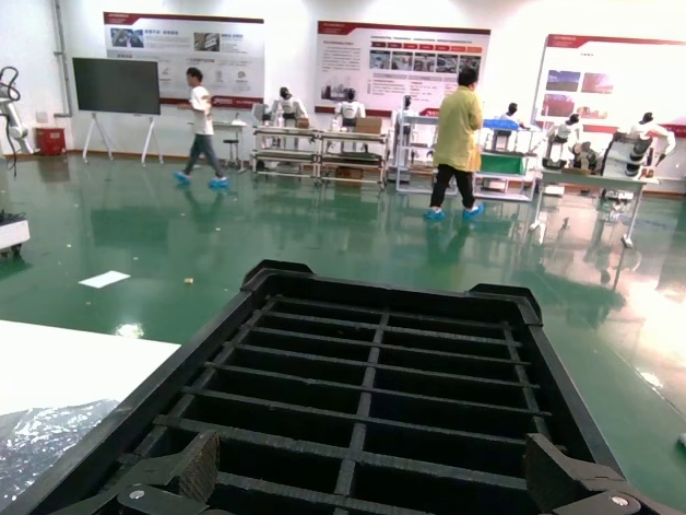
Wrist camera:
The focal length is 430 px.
(1) Along the viewing direction, how far away is the spot at [341, 74], in metres?
Solution: ~6.29 meters
(2) the spot at [356, 331] or the spot at [635, 34] nearer to camera
Solution: the spot at [356, 331]
(3) Is the distance from the camera to the spot at [307, 376] greater than the distance to the spot at [367, 16]? Return a boolean.
Solution: false
